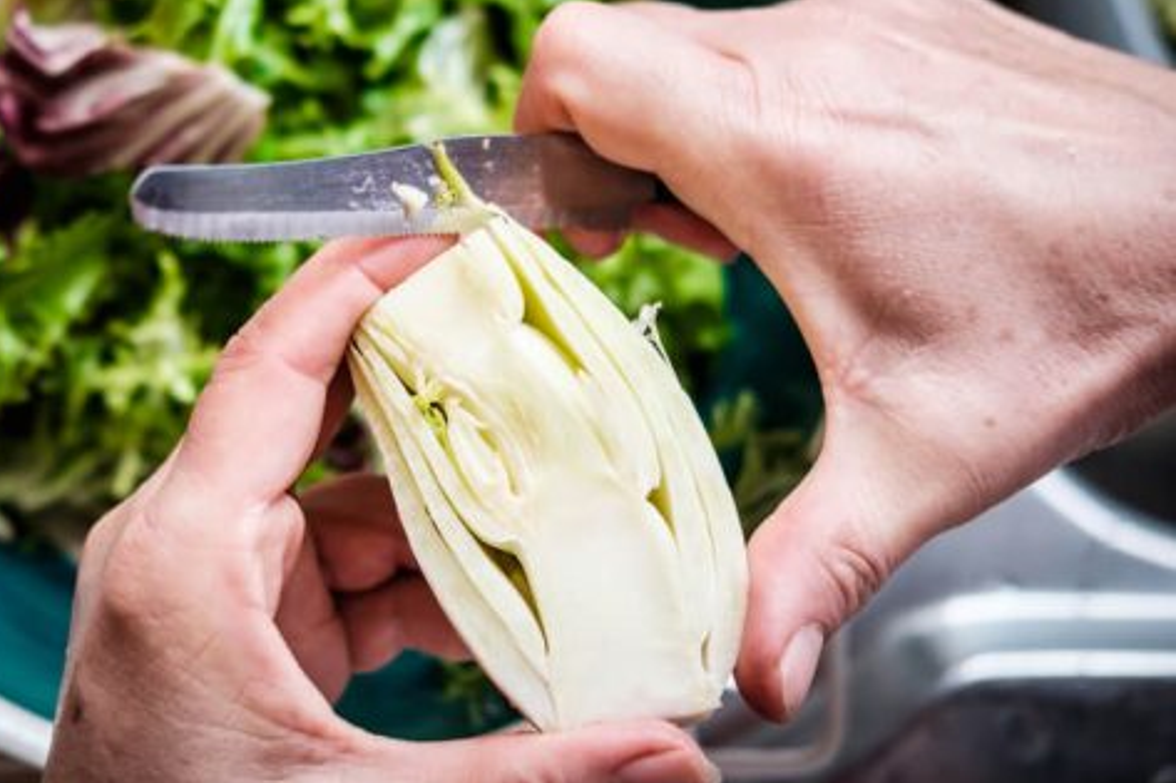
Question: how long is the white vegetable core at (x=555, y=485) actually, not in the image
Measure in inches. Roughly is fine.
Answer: 4 inches end to end.

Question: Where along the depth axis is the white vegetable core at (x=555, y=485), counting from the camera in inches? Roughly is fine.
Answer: Maybe 15 inches.

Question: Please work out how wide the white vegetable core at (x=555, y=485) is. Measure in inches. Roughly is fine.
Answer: I'd put it at 2 inches.

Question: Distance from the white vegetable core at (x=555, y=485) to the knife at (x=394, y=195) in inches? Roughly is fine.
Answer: I get 3 inches.

